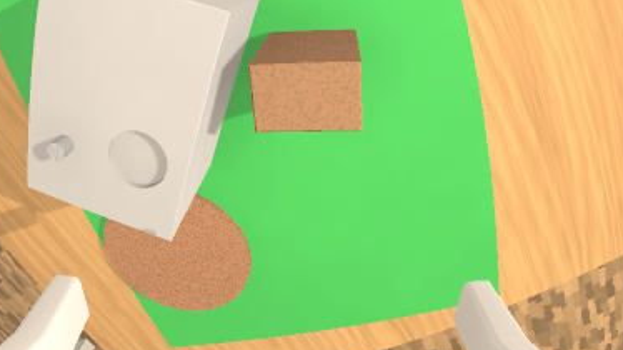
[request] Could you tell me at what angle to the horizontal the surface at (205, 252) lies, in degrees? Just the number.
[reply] 0
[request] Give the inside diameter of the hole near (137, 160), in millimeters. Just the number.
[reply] 26
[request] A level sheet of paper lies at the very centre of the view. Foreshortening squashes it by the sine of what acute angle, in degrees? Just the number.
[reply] 61
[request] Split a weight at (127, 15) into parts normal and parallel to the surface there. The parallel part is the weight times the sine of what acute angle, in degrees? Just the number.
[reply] 0
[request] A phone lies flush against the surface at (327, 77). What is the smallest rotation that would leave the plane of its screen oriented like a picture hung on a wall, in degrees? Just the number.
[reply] 90
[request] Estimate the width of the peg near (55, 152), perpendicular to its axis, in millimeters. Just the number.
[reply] 8
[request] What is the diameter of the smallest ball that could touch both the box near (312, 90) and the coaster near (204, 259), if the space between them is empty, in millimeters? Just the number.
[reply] 83
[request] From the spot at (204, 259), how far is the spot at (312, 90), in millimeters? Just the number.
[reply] 161
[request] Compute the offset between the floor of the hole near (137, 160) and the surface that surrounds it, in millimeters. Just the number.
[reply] 3
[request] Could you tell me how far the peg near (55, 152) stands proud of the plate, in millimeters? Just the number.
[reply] 8
